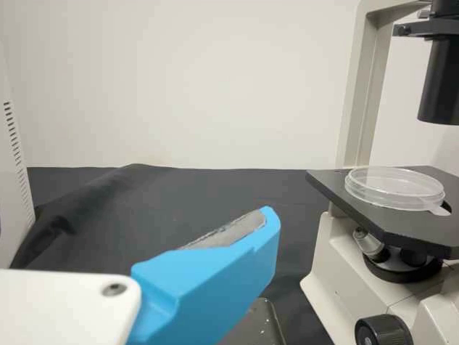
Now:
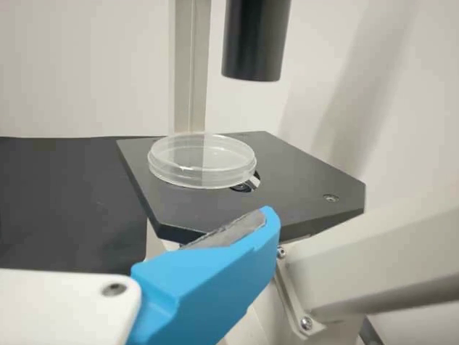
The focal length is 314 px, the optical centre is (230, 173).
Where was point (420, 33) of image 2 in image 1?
out of view
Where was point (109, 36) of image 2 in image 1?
[257, 87]
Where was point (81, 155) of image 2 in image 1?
[230, 184]
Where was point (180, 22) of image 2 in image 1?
[358, 78]
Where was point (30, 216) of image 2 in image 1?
[206, 229]
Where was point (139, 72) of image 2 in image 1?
[278, 115]
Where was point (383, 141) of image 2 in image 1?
out of view
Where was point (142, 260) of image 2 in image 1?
[303, 274]
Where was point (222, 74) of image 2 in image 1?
[419, 118]
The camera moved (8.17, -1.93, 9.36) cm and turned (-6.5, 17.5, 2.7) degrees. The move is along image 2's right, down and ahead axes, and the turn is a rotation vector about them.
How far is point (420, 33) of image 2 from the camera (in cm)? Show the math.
Same point in image 1: out of view, so can't triangulate
Estimated depth ~ 26.1 cm
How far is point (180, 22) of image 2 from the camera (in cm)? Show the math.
Same point in image 1: (358, 78)
Lens distortion: small
Without the rotation = (358, 78) rotated by (6.5, -17.5, -2.7) degrees = (253, 42)
Disparity in x = 253 - 180 = 73 px
Pixels from centre = 253 - 230 = 23 px
Depth = (focal length * move right - pixels from centre * move ahead) / disparity = (314 * 8.17 - 23 * 9.36) / 73 = (2565.38 - 215.28) / 73 = 2350.1 / 73 = 32.2 cm
